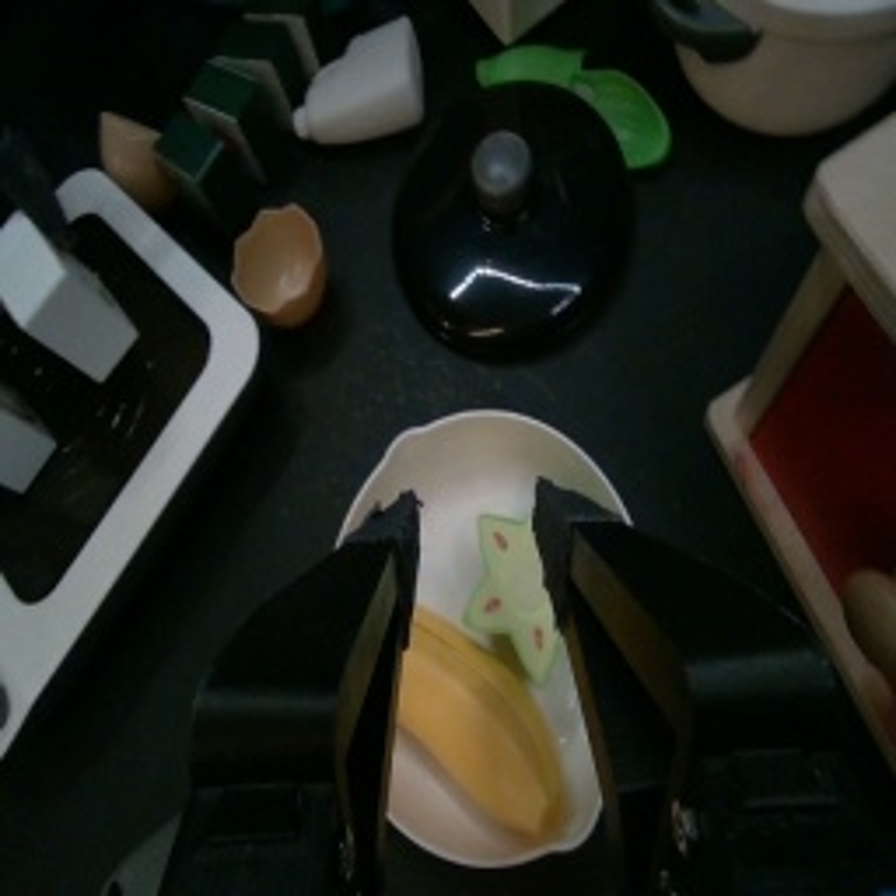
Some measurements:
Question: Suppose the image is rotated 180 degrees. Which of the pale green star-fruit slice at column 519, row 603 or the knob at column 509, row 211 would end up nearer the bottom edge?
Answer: the knob

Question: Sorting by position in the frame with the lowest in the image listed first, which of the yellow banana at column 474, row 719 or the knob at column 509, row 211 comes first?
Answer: the yellow banana

